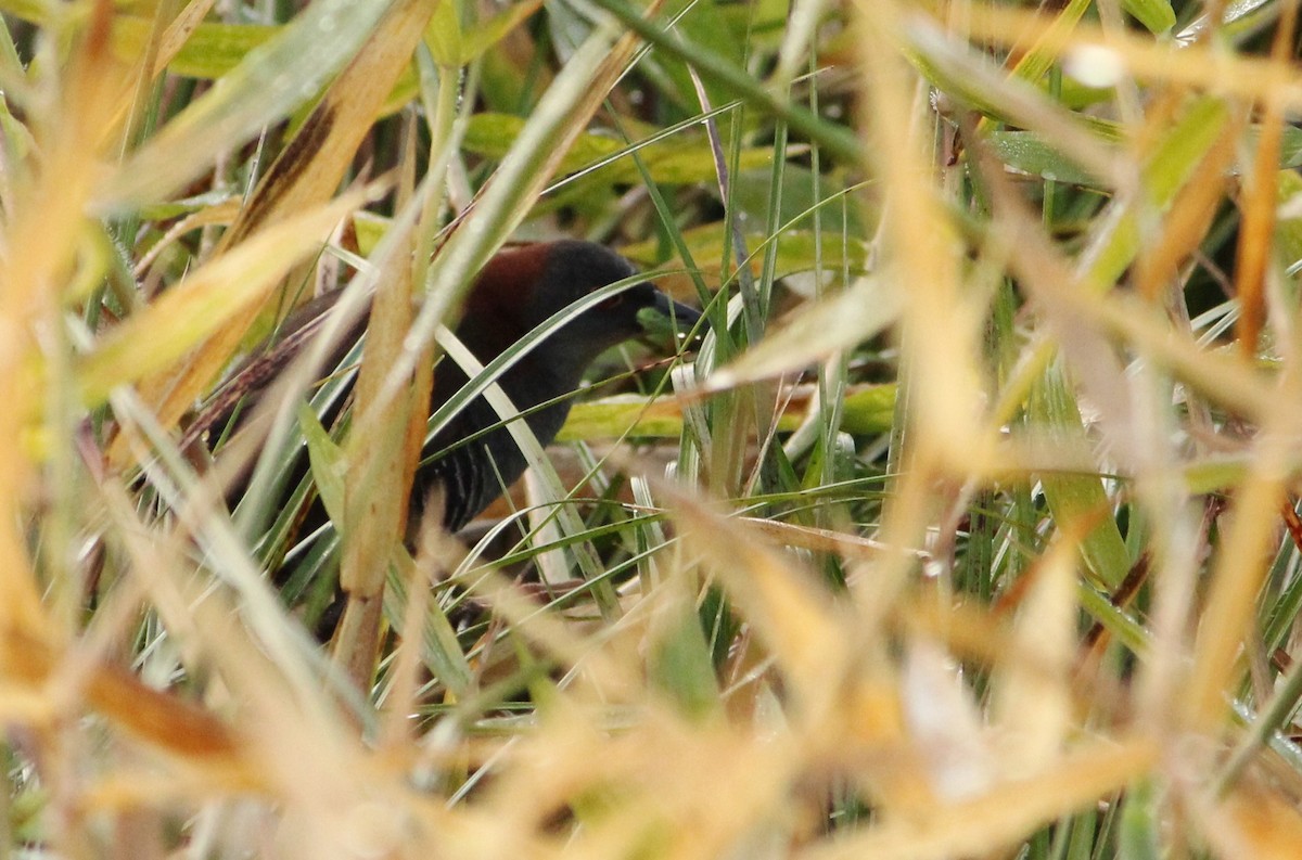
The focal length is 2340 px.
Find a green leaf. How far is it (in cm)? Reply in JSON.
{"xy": [1080, 486], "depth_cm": 53.8}
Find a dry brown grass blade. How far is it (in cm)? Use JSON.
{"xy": [382, 458], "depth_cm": 48.8}
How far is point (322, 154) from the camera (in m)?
0.51
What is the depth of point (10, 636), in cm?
41.2
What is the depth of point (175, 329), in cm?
43.8
